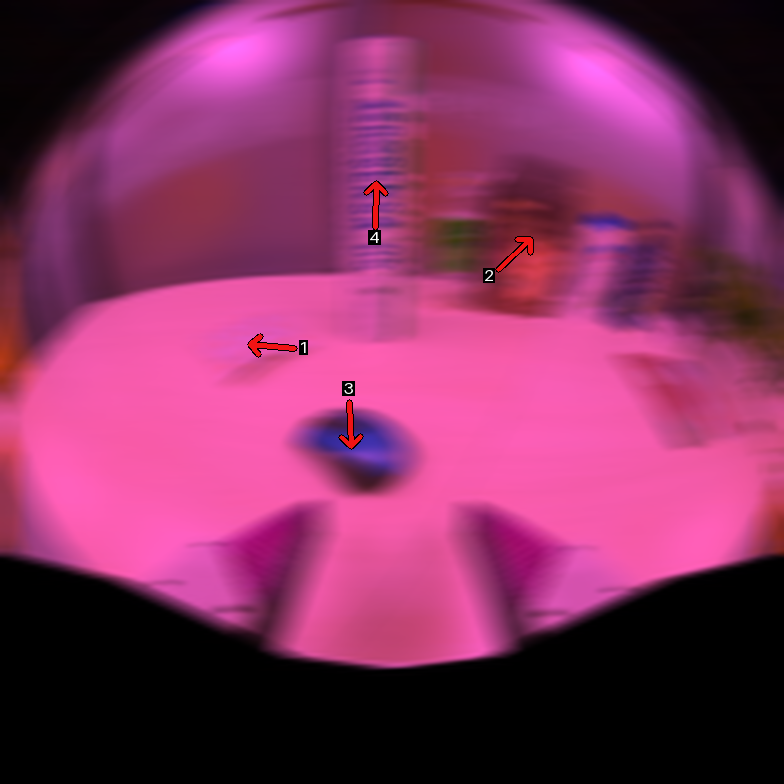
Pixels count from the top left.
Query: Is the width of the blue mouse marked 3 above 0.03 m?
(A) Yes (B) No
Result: A
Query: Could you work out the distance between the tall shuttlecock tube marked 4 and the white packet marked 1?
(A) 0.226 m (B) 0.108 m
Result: A
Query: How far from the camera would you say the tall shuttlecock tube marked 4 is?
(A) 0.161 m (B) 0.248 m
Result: B
